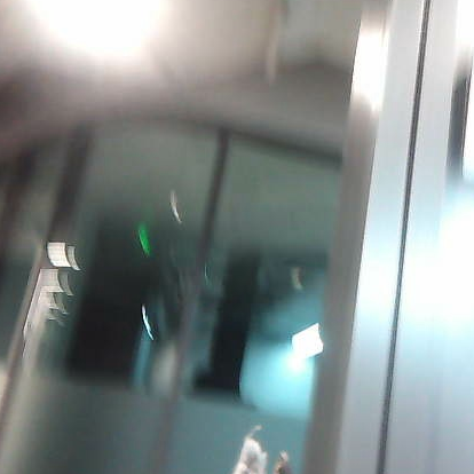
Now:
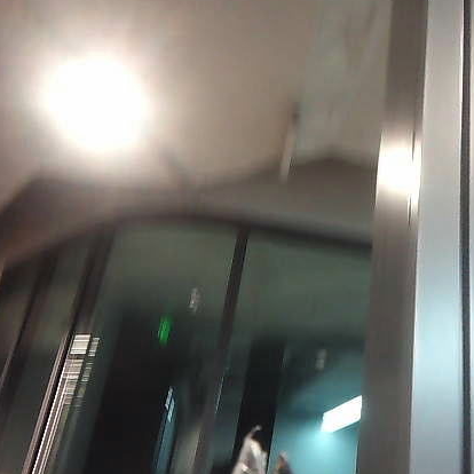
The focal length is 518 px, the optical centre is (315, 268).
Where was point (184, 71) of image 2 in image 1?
out of view
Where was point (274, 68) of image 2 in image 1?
out of view
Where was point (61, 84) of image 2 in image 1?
out of view
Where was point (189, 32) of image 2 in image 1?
out of view
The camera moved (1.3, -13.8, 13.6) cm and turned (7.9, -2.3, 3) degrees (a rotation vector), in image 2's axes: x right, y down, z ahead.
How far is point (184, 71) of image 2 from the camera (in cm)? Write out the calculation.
In image 1: out of view, so can't triangulate
Depth ≈ 210.0 cm
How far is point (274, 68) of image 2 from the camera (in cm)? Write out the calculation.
In image 1: out of view, so can't triangulate
Depth ≈ 200.9 cm
